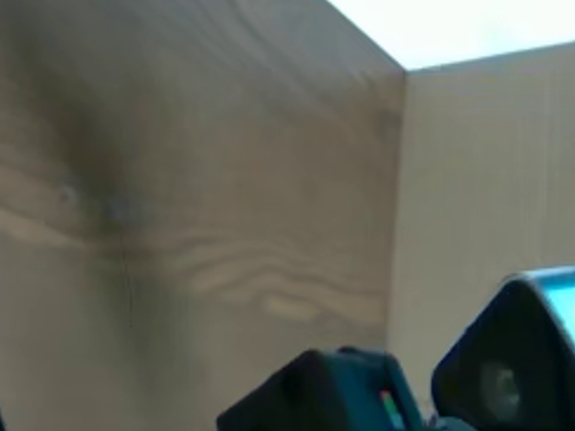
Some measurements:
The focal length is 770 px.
The surface at <305, 29> is at a depth of 0.827 m.
The range from the camera to the surface at <78, 208> is 0.542 m.
The range from the camera to the surface at <128, 380> is 0.583 m.
From the lens, the surface at <128, 29> is about 0.590 m away.
